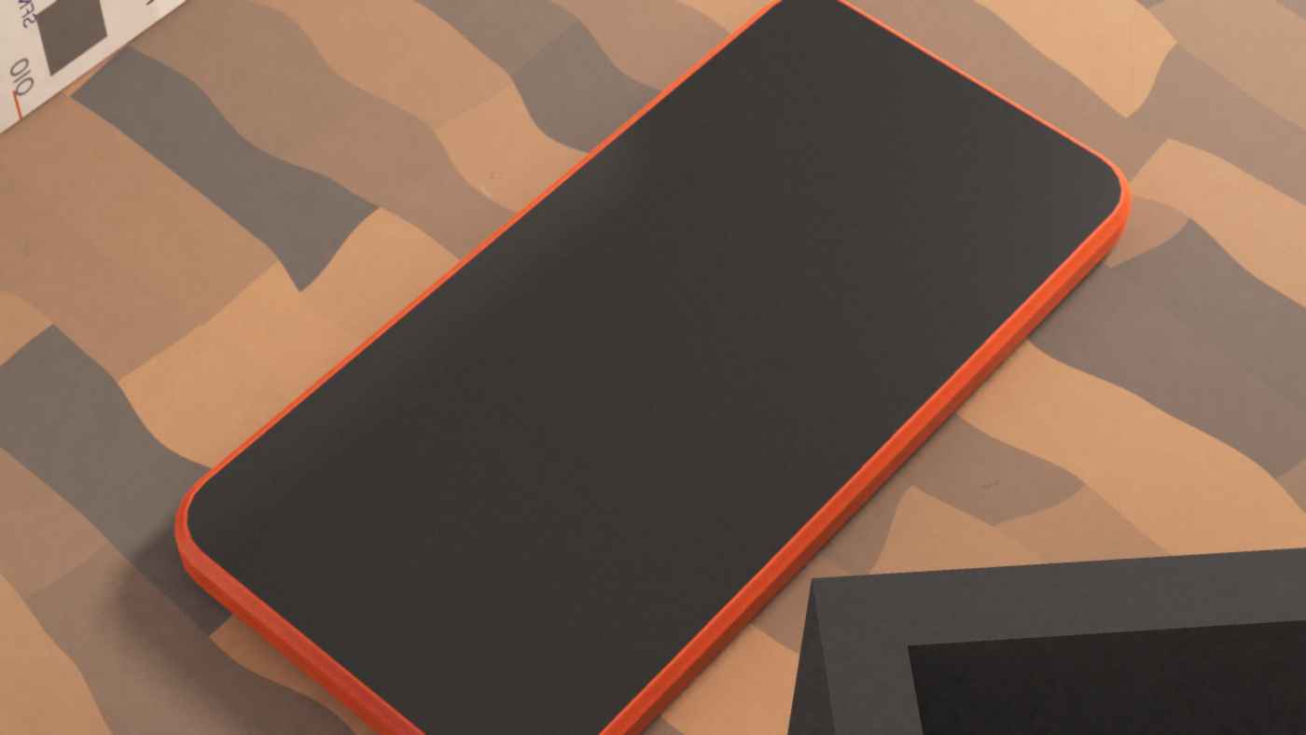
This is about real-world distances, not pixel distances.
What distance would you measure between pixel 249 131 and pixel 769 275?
94 mm

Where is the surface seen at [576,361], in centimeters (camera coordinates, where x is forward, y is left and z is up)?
(35.9, 1.2, 0.1)

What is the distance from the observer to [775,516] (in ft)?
1.126

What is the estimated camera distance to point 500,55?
1.341 feet

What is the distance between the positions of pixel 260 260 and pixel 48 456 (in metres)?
0.048

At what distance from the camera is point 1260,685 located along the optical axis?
26.8 centimetres

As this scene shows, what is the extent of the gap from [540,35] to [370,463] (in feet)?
0.327

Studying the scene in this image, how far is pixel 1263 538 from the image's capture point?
1.158ft

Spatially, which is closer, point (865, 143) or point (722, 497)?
point (722, 497)

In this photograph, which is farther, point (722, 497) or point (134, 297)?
point (134, 297)

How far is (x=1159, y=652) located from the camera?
0.260 m

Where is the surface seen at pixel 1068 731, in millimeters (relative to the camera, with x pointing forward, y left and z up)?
(274, -48, -42)

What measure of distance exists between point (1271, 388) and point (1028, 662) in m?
0.127

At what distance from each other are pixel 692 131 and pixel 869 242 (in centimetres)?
3.6

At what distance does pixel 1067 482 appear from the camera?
0.358m

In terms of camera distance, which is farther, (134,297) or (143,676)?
(134,297)

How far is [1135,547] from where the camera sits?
35.2cm

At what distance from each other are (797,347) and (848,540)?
32 mm

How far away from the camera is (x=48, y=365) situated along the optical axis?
14.41 inches

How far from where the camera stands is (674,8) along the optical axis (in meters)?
0.417

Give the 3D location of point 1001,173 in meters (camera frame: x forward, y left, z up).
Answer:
(0.385, -0.057, 0.032)
